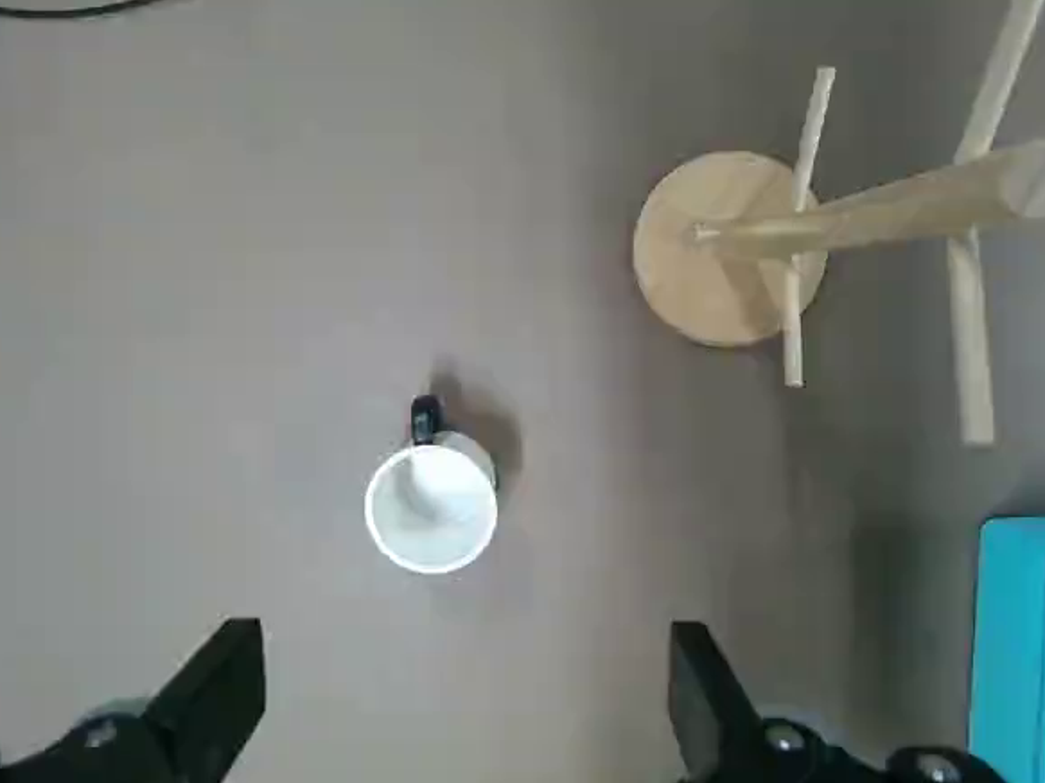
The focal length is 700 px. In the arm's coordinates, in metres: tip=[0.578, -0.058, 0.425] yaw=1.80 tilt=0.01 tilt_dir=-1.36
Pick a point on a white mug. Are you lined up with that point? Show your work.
White mug: pixel (430, 498)
Going straight down, the gripper lands at: (509, 402)
Offset right in the picture ≈ -0.066 m
Offset up in the picture ≈ -0.081 m
Picture right, in the arm's axes = (cos(yaw), sin(yaw)) = (cos(1.80), sin(1.80)) = (-0.227, 0.974)
Picture up, in the arm's axes = (-sin(yaw), cos(yaw)) = (-0.974, -0.227)
Move = offset right · picture right + offset up · picture up = -0.066 · (-0.227, 0.974) + (-0.081) · (-0.974, -0.227) = (0.094, -0.046) m
Goal = tip + move = (0.578, -0.058) + (0.094, -0.046) = (0.672, -0.104) m
Length of the move = √(0.094² + (-0.046)²) = 0.105 m
Lined up (within 0.02 m)? 0.105 ≥ 0.02, so no
